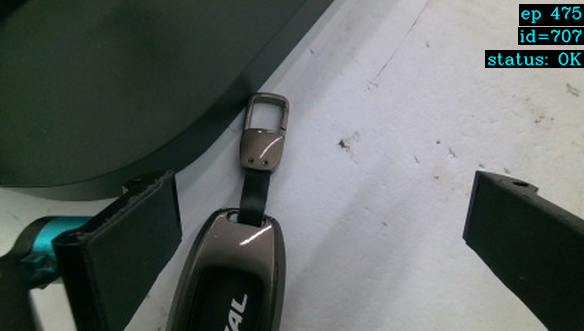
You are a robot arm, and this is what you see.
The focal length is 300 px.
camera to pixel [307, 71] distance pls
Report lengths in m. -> 0.165 meters
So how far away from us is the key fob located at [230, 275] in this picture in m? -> 0.115 meters
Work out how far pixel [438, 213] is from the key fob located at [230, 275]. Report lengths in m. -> 0.103 meters
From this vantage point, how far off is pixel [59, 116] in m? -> 0.144 meters
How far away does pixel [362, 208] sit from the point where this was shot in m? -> 0.144 meters
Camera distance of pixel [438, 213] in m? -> 0.147 meters
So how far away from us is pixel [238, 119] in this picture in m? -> 0.153 meters
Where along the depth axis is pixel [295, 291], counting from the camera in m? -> 0.130 meters
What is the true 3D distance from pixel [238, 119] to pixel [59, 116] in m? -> 0.086 meters
